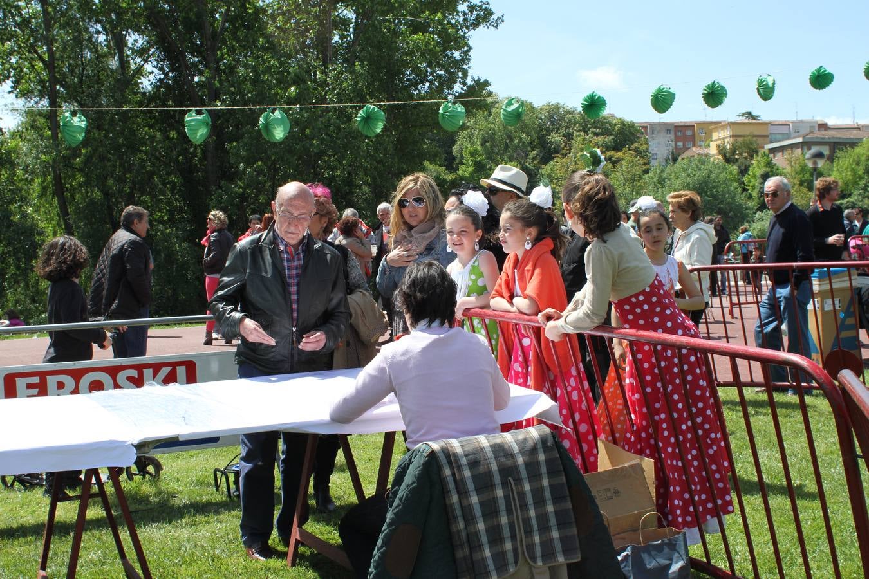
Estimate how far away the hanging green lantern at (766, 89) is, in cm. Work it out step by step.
Edges: (765, 74), (765, 101)
Actual size ≈ 36.0 cm
Size in pixels = 101 − 74 = 27 px
Focal length ≈ 750 px
Depth = focal length × actual size ÷ size in pixels = 750 × 36.0 ÷ 27 = 1000.0 cm
